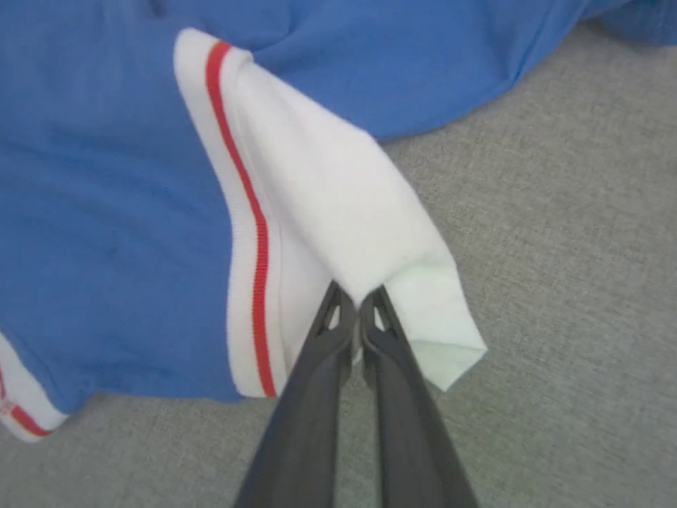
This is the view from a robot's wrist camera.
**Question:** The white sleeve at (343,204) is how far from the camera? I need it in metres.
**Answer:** It's about 0.108 m away.

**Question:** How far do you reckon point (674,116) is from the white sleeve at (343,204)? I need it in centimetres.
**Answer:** Around 13.7 cm.

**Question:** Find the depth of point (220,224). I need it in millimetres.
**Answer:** 133 mm, roughly.

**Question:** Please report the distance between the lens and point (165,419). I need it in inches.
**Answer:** The depth is 5.1 in.

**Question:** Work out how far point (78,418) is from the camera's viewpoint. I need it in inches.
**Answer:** Close to 5.3 in.

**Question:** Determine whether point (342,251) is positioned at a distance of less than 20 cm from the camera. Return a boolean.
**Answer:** True

